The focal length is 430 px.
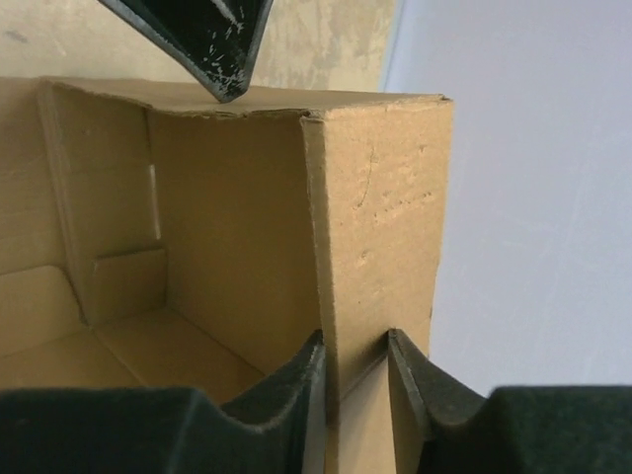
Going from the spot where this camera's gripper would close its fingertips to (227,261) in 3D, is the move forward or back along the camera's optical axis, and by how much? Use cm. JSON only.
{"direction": "forward", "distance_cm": 13.4}

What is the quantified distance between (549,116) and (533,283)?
0.169 m

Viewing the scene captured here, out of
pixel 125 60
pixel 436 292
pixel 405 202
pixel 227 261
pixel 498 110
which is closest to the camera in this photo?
pixel 405 202

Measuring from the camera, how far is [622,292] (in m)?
0.354

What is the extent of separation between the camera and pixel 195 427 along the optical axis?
3.4cm

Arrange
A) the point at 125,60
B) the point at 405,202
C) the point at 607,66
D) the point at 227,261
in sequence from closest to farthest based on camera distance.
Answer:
the point at 405,202, the point at 227,261, the point at 125,60, the point at 607,66

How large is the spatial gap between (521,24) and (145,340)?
461 millimetres

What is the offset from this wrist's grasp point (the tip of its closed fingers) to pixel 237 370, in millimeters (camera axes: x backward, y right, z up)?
(-136, -65, -58)

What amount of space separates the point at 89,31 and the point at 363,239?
0.916ft

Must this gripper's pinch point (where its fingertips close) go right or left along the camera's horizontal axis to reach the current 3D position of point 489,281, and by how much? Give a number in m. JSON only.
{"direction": "right", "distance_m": 0.171}

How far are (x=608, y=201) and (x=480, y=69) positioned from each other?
0.651 feet

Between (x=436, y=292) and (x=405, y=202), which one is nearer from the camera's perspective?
(x=405, y=202)

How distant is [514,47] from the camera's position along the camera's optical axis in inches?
16.98

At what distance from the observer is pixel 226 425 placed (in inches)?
1.46

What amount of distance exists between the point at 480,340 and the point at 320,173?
0.406 metres

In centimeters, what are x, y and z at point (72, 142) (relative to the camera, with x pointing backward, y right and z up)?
(-29.4, -15.5, 6.1)

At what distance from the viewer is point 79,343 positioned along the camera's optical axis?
0.307 meters

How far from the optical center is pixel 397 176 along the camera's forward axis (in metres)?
0.119

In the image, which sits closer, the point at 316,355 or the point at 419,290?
the point at 316,355

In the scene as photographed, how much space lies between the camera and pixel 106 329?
32.0cm

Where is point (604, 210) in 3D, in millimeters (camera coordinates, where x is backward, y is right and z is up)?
(-367, 267, 24)

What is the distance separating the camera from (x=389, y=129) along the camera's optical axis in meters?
0.112

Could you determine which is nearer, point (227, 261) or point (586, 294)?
point (227, 261)

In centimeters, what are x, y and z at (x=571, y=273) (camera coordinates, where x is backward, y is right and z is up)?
(-38.5, 24.5, -3.5)

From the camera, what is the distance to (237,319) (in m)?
0.288

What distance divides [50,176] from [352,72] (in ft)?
1.002

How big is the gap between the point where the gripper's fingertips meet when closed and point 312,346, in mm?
37
